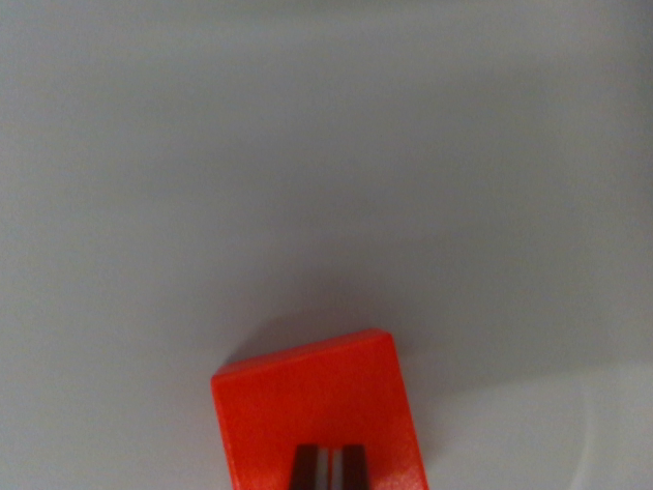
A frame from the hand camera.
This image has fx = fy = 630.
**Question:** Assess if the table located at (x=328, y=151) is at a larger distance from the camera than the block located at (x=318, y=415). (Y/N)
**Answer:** Y

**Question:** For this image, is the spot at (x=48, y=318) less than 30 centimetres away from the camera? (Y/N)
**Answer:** Y

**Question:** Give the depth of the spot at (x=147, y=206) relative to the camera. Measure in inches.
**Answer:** 6.5

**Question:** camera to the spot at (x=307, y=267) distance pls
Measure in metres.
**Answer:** 0.168

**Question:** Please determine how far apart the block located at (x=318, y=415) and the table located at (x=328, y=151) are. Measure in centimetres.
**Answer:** 6.9

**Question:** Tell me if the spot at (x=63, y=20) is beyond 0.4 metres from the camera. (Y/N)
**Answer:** N

